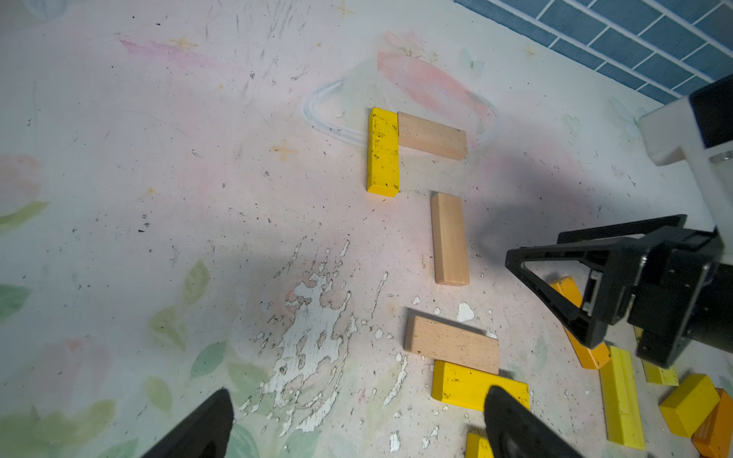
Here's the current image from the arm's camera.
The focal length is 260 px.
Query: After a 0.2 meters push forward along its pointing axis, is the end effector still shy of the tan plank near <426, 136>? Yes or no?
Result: yes
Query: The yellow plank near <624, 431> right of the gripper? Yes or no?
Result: yes
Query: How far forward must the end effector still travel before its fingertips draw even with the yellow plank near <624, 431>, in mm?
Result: 87 millimeters
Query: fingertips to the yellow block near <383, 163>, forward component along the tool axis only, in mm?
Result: 202 millimeters
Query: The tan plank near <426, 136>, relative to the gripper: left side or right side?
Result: right
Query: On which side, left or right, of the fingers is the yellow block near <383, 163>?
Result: right
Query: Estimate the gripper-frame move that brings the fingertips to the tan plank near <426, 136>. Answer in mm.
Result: 76 millimeters right; 60 millimeters up; 244 millimeters forward
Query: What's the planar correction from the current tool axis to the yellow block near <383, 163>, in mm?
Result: 25 millimeters right; 40 millimeters up
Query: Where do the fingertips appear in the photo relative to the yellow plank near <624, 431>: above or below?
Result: above
